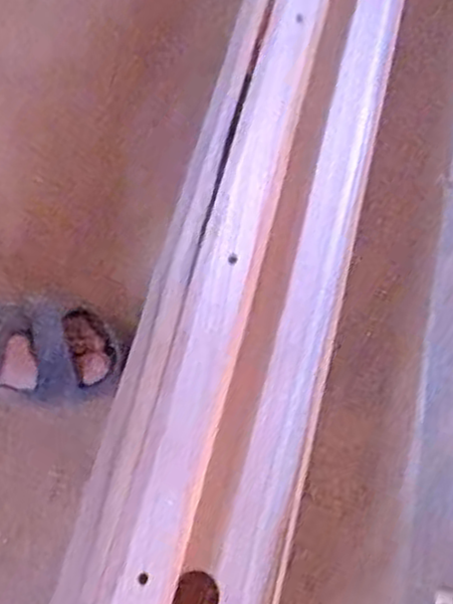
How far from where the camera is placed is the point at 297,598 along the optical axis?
720 millimetres

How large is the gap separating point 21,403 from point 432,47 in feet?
3.576

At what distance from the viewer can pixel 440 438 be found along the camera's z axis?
0.766 meters

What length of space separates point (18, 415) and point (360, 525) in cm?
36.5

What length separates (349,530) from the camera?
0.729m

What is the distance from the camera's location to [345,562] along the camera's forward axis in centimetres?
72.2

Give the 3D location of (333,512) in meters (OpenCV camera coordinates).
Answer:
(0.105, 0.206, 0.737)

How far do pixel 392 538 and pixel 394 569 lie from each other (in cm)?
2.8

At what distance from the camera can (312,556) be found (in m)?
0.729

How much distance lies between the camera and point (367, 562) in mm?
718

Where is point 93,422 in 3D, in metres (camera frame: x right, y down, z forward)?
(-0.135, 0.123, 0.793)

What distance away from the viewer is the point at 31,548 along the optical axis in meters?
0.743

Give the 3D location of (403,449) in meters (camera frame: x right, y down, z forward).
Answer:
(0.182, 0.151, 0.767)

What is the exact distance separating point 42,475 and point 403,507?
1.175 feet

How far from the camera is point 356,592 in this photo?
71.3cm

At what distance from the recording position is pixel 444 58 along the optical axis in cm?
142.3
